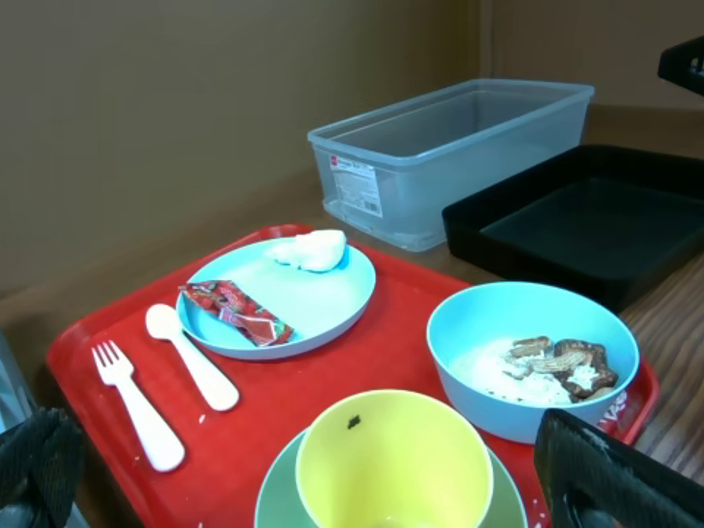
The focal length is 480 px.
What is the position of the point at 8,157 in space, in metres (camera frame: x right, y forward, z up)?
(-0.374, 0.481, 0.116)

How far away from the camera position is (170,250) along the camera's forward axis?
57.5cm

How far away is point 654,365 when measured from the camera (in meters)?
0.340

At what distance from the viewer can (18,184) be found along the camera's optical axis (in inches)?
19.51

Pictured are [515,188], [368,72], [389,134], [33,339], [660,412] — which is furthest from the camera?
[368,72]

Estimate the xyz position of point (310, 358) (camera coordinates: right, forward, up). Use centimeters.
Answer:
(-3.4, 37.4, -7.4)

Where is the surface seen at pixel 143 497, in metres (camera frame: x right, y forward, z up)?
(-0.126, 0.273, -0.141)

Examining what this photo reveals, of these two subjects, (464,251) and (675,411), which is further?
(464,251)

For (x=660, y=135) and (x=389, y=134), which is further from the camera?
(x=660, y=135)

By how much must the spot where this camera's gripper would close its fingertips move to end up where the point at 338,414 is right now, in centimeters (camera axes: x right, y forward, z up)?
(0.3, 12.2, -3.4)

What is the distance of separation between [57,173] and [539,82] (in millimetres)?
610

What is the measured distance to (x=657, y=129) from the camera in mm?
737

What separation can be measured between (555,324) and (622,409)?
6.8cm

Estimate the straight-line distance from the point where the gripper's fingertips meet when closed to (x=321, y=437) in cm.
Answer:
12.4

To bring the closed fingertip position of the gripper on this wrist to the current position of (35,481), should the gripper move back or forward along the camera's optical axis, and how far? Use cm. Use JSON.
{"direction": "back", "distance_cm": 1.9}

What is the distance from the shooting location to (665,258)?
385 mm

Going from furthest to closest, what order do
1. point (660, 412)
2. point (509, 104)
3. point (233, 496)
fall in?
point (509, 104) > point (660, 412) > point (233, 496)

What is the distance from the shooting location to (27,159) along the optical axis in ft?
1.621

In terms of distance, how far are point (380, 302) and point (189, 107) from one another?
379 mm

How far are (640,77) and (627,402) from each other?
0.711 m

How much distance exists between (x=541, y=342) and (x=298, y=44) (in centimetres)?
55.0

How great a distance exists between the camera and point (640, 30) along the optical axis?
2.579ft

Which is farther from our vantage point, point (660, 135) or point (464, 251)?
point (660, 135)

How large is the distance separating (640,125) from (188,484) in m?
0.796

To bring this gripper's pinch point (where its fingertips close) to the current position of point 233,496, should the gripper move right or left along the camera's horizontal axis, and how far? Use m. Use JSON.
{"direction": "left", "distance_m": 0.060}

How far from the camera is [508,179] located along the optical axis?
1.726 ft

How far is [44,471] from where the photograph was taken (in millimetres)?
78
